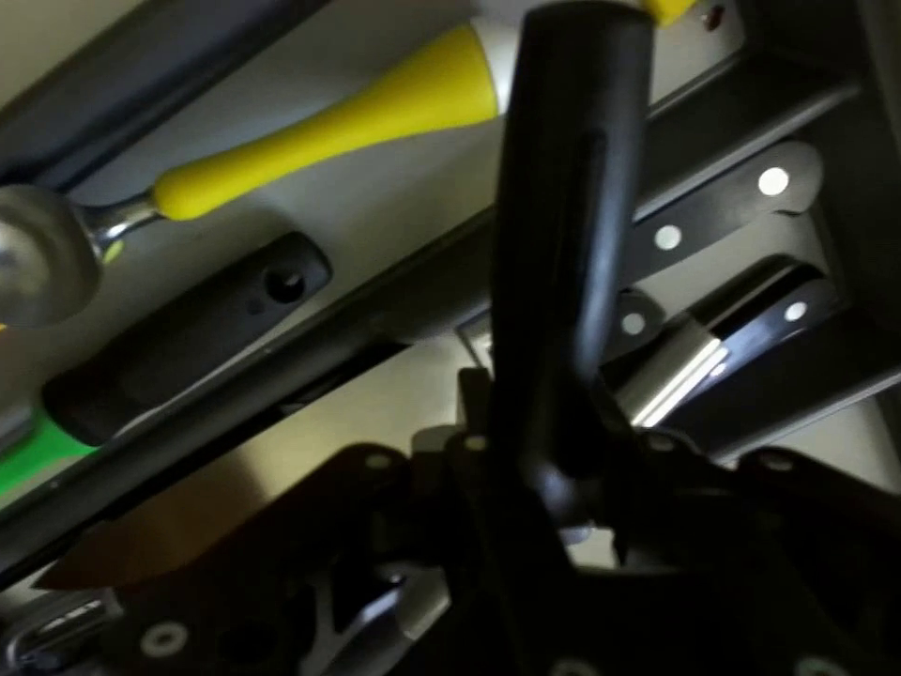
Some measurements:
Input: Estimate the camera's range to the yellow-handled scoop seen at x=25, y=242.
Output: approx. 20.2 centimetres
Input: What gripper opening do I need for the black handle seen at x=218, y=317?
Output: approx. 2.7 centimetres
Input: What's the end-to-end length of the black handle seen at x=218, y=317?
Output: approx. 10.8 centimetres
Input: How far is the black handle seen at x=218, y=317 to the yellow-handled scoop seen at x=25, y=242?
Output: approx. 6.1 centimetres
